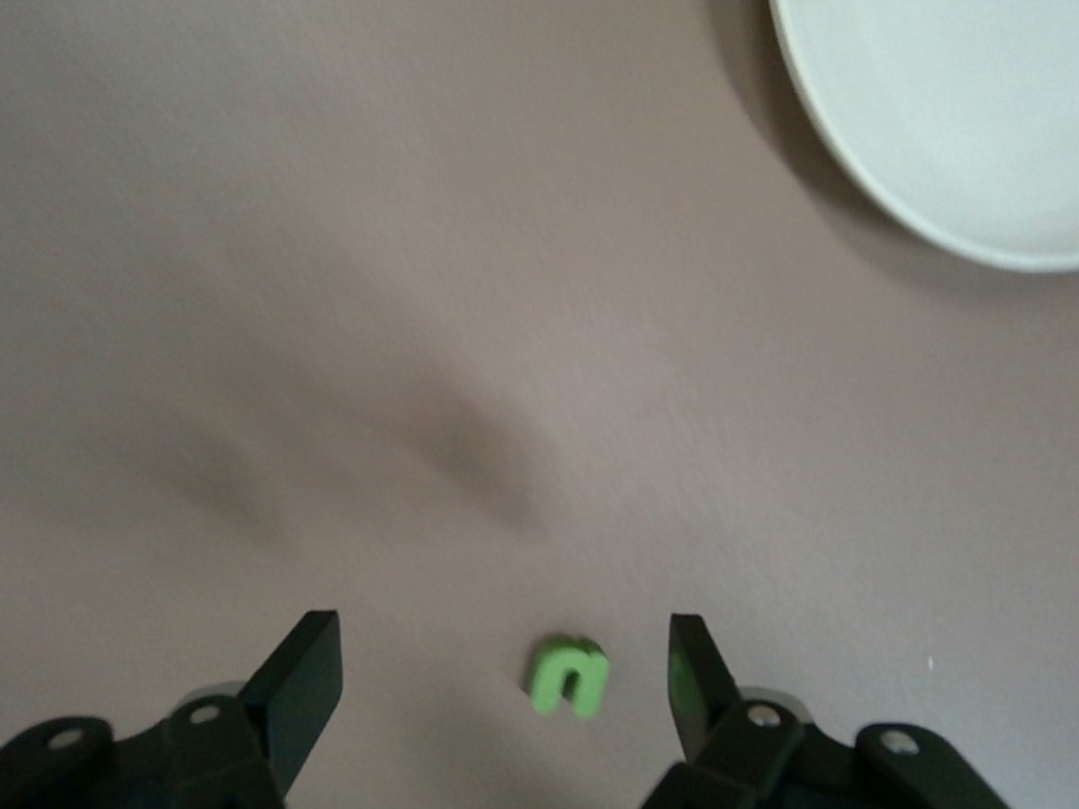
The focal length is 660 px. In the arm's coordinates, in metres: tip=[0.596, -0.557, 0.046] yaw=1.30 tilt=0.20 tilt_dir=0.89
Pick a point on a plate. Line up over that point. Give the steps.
Plate: at (941, 100)
Going straight down, the gripper lands at: (483, 575)
Gap right in the picture ≈ 0.149 m
Gap up in the picture ≈ 0.149 m
Picture right, in the arm's axes = (cos(yaw), sin(yaw)) = (cos(1.30), sin(1.30)) = (0.267, 0.964)
Picture up, in the arm's axes = (-sin(yaw), cos(yaw)) = (-0.964, 0.267)
Move = gap right × picture right + gap up × picture up = 0.149 × (0.267, 0.964) + 0.149 × (-0.964, 0.267) = (-0.104, 0.183) m
Target = tip + move = (0.596, -0.557) + (-0.104, 0.183) = (0.492, -0.374) m
Length of the move = √((-0.104)² + 0.183²) = 0.210 m
Lined up before the move (within 0.02 m)? 0.210 ≥ 0.02, so no
